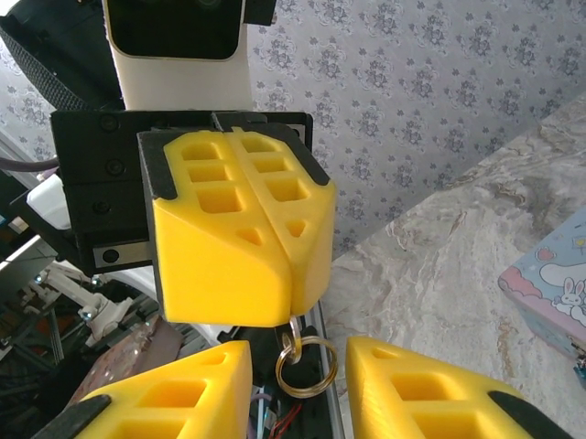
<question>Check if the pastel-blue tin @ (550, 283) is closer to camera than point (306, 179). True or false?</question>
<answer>False.</answer>
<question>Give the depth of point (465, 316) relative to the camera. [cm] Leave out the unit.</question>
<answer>42.0</answer>
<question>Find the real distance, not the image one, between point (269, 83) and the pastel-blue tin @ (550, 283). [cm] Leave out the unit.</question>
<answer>51.3</answer>
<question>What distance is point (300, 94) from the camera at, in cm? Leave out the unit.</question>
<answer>63.9</answer>
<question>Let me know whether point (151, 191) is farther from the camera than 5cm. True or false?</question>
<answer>True.</answer>
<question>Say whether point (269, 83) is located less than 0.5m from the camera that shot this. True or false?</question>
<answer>False.</answer>
